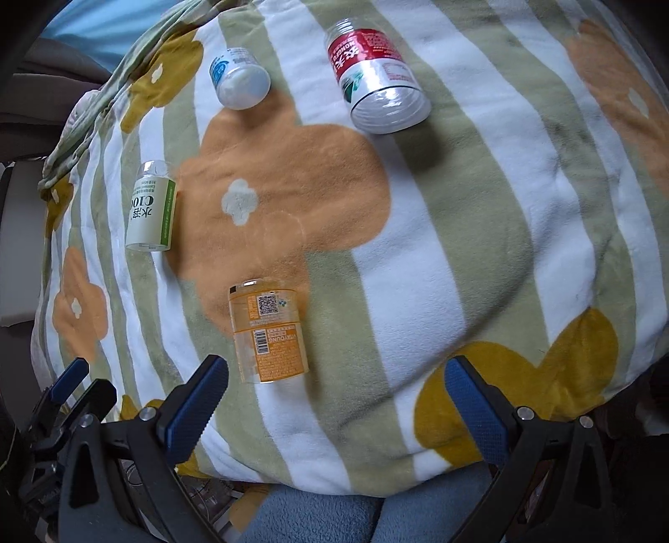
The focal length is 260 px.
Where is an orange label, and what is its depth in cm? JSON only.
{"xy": [277, 346], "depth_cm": 18.5}
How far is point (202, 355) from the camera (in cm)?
27.0
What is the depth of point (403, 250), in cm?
19.7
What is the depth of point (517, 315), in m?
0.169
